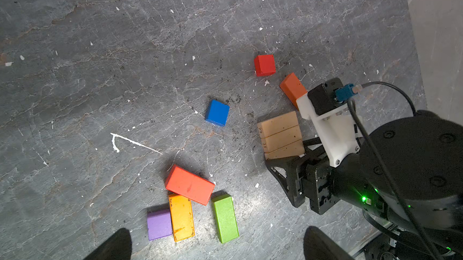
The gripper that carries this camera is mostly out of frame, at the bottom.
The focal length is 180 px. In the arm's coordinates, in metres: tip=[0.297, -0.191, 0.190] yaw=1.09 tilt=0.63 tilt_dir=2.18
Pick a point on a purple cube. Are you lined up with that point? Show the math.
Purple cube: at (158, 219)
Going straight down, the gripper lands at: (179, 188)
Offset right in the image ≈ -0.024 m
Offset up in the image ≈ -0.040 m
Image right, in the arm's axes = (cos(yaw), sin(yaw)) = (cos(1.09), sin(1.09)) = (0.462, 0.887)
Image up, in the arm's axes = (-sin(yaw), cos(yaw)) = (-0.887, 0.462)
Move = offset right × image right + offset up × image up = -0.024 × (0.462, 0.887) + (-0.040) × (-0.887, 0.462) = (0.024, -0.040) m
Target = tip + move = (0.297, -0.191) + (0.024, -0.040) = (0.321, -0.231) m
Distance to move = √(0.024² + (-0.040)²) = 0.047 m
Lined up (within 0.02 m)? 0.047 ≥ 0.02, so no
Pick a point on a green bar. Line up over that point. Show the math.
Green bar: at (221, 202)
Going straight down, the gripper lands at: (179, 188)
Offset right in the image ≈ 0.064 m
Offset up in the image ≈ -0.026 m
Image right, in the arm's axes = (cos(yaw), sin(yaw)) = (cos(1.09), sin(1.09)) = (0.462, 0.887)
Image up, in the arm's axes = (-sin(yaw), cos(yaw)) = (-0.887, 0.462)
Move = offset right × image right + offset up × image up = 0.064 × (0.462, 0.887) + (-0.026) × (-0.887, 0.462) = (0.053, 0.045) m
Target = tip + move = (0.297, -0.191) + (0.053, 0.045) = (0.350, -0.146) m
Distance to move = √(0.053² + 0.045²) = 0.070 m
Lined up already (within 0.02 m)? 0.070 ≥ 0.02, so no
